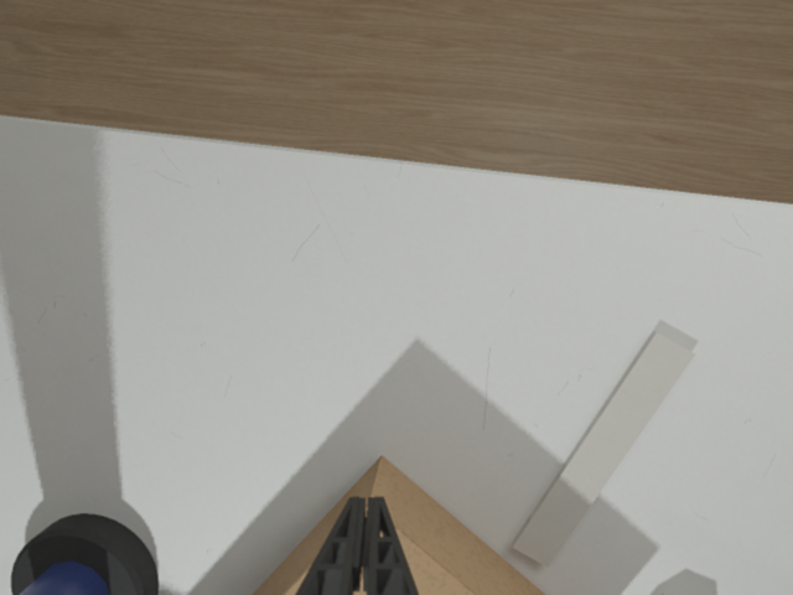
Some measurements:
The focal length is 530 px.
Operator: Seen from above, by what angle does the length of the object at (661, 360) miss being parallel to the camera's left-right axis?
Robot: 61 degrees
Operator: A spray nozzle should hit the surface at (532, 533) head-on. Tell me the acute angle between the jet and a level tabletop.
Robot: 89 degrees
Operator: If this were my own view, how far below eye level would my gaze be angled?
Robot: 80 degrees
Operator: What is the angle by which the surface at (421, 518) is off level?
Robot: 90 degrees
